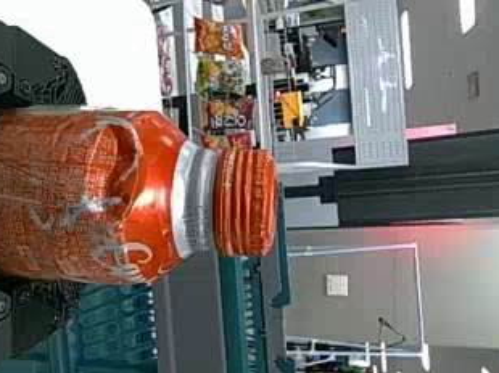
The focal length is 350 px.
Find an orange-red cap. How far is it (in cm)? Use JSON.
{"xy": [245, 204], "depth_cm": 12.4}
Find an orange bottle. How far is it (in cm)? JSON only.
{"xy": [126, 213], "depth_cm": 11.7}
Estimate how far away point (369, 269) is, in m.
2.098
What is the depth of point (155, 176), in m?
0.121
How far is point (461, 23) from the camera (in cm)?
378.7
